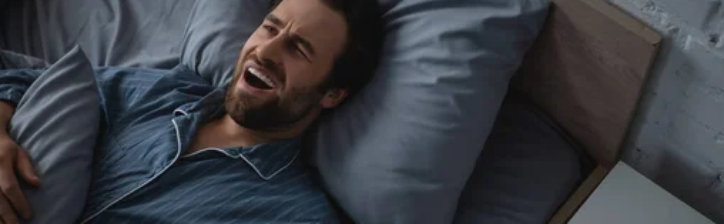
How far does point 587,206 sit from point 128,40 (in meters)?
0.94

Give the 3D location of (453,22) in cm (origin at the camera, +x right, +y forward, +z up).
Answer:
(15, 118, 15)

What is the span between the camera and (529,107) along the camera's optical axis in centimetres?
132

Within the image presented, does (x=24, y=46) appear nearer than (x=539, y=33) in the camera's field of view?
No

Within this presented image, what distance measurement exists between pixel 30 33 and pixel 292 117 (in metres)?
0.65

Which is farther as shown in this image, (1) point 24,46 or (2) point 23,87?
(1) point 24,46

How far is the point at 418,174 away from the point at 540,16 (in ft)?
1.08

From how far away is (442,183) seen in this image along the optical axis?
1122mm

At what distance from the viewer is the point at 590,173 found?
1295mm

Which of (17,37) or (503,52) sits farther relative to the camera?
(17,37)

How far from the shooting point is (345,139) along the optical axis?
3.96 feet

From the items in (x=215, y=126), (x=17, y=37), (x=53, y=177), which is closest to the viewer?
(x=53, y=177)

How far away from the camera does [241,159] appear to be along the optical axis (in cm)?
118

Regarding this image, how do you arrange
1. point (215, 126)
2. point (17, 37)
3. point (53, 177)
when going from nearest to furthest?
point (53, 177) < point (215, 126) < point (17, 37)

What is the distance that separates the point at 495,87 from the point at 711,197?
424 millimetres

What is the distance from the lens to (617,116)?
1194 millimetres

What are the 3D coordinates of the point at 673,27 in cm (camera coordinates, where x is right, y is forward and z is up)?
(47, 109, 13)

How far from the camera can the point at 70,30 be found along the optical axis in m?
1.48

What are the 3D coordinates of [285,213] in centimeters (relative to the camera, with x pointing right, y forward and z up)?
(-12, 112, -16)

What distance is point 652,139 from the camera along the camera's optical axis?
1237 mm

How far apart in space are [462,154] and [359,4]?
1.03ft

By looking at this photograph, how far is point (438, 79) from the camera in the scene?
115 cm

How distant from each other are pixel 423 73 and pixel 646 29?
0.35 m
